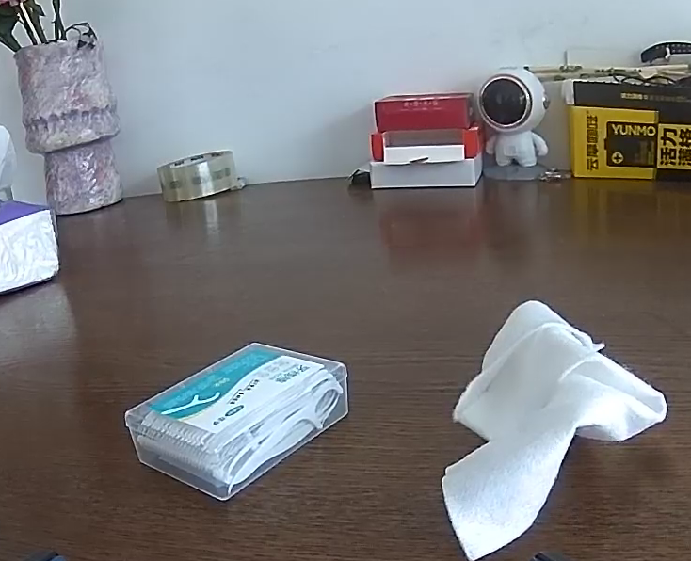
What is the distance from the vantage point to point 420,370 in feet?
1.117

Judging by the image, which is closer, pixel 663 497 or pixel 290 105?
pixel 663 497

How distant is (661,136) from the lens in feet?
2.360

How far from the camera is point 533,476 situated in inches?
7.92

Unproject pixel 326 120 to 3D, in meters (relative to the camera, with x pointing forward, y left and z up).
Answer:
(0.870, 0.022, 0.202)

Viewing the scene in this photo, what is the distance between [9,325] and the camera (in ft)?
1.562

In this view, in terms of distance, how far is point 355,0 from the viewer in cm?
81.3

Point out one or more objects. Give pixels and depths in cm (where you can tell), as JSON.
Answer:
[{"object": "brown table", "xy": [403, 295], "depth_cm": 44.5}, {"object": "flower vase", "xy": [69, 135], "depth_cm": 83.1}, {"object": "clear plastic container", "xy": [238, 419]}, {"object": "crumpled white cloth", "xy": [544, 426], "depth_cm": 21.0}]

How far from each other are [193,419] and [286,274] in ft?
0.850

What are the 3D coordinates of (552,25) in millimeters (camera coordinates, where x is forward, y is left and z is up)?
(772, -245, 307)

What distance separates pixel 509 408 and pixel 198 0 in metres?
0.771

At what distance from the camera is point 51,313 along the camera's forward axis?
491mm

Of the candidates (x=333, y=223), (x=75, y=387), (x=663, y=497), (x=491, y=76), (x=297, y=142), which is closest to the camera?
(x=663, y=497)

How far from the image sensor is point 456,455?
10.45 inches

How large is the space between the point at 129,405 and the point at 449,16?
0.642 meters

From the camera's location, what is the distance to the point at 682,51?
2.376 feet

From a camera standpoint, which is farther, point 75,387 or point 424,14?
point 424,14

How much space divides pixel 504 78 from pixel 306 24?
0.253 metres
